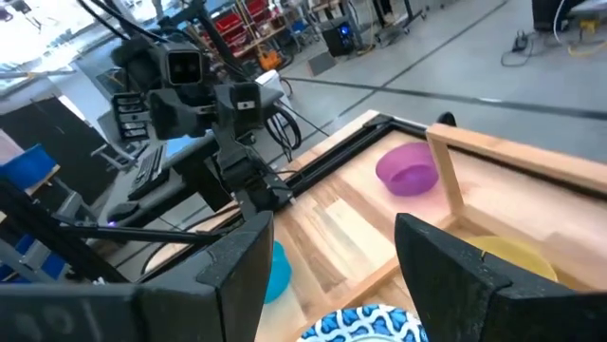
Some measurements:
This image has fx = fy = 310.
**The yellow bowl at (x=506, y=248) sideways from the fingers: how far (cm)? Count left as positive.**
-21.6

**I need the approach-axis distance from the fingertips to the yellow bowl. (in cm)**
19.8

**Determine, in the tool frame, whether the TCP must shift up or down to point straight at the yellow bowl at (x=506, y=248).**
down

